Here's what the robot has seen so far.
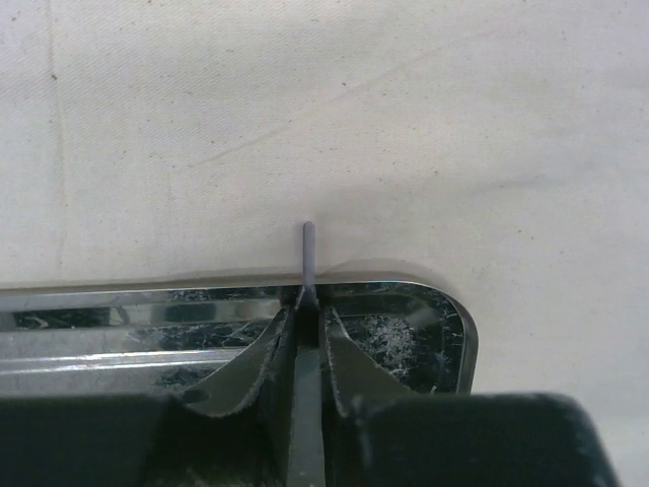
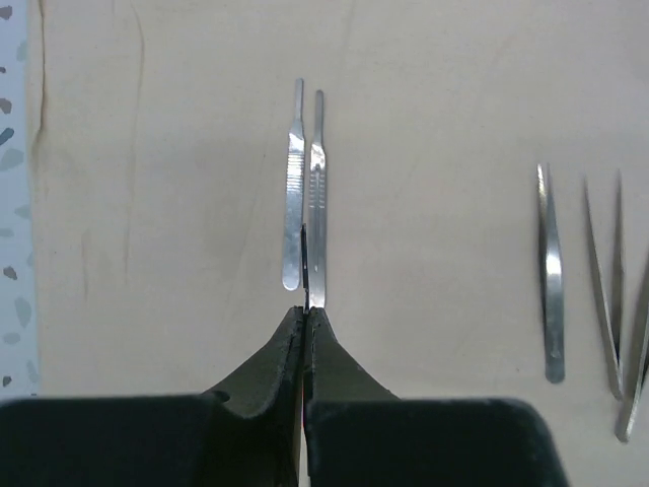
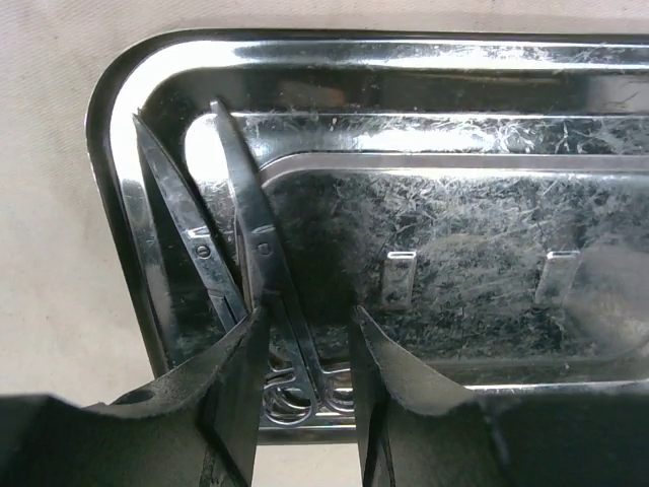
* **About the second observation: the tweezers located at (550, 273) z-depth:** 22.8 cm
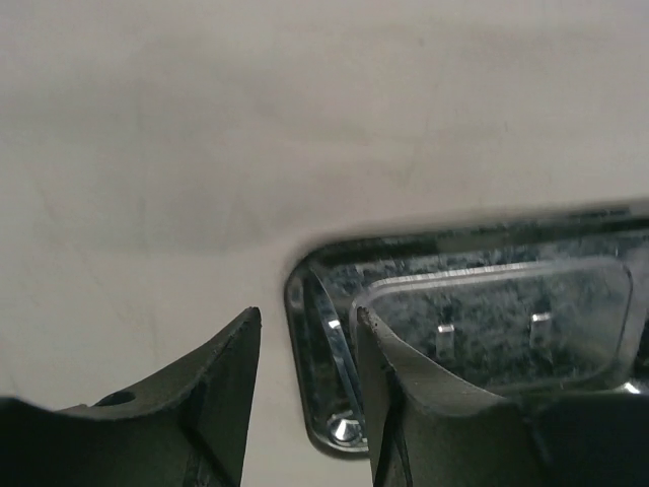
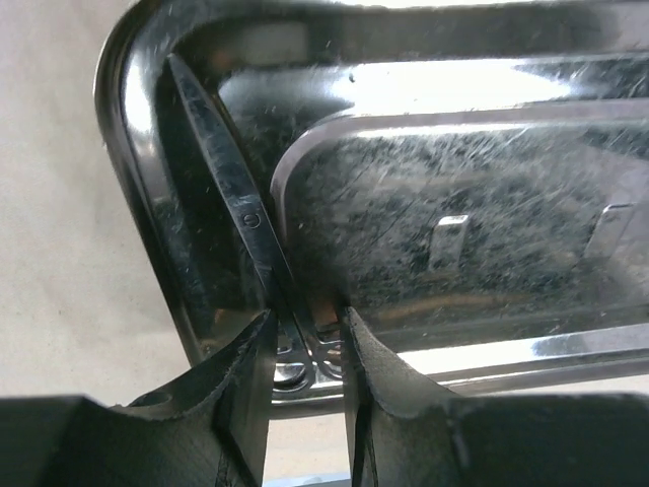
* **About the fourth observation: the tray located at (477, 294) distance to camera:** 23.3 cm
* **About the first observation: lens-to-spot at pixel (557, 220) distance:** 14.3 cm
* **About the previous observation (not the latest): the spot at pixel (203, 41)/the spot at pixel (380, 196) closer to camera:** the spot at pixel (203, 41)
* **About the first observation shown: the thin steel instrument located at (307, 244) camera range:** 13.7 cm
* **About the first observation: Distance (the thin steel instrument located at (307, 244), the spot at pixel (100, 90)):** 7.7 cm
